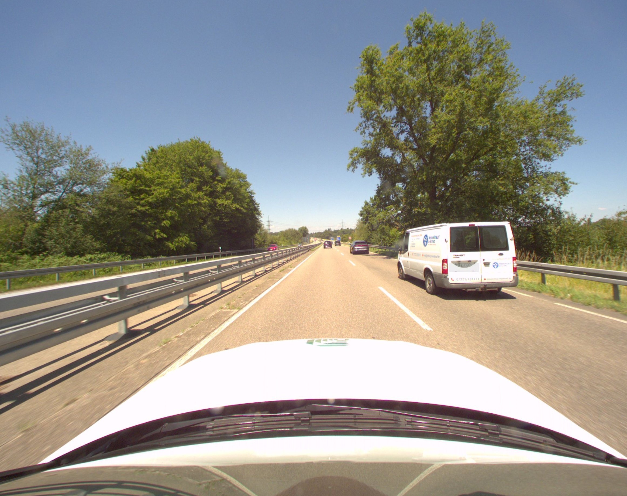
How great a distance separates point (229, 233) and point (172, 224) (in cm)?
1806

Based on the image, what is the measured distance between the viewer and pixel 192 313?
19.5 ft

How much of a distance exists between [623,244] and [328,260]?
2085 cm

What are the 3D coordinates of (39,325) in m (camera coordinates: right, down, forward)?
(-3.63, 1.01, 3.68)

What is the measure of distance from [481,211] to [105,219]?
31.8 meters

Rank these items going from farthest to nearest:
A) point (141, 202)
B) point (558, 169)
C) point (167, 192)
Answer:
point (167, 192) → point (141, 202) → point (558, 169)

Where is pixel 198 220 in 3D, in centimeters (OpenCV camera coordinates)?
(-1496, -354, 3496)

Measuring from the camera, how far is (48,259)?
17.2m

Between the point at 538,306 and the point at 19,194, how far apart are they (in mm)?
29273

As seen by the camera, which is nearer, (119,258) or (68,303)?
(68,303)

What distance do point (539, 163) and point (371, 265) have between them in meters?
13.3

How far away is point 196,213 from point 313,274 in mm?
24087

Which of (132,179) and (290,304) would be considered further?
(132,179)

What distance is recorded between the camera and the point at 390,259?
1993 cm

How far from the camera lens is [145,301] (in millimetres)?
4824

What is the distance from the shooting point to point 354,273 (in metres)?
12.1

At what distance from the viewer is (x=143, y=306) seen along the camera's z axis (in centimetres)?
465

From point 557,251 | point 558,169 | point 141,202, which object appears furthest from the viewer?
point 141,202

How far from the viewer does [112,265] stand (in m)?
17.0

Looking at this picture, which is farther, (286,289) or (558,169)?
(558,169)

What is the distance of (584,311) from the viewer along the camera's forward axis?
514cm

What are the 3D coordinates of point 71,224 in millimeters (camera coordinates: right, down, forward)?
(-17903, -1751, 20236)

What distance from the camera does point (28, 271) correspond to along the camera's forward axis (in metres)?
12.5
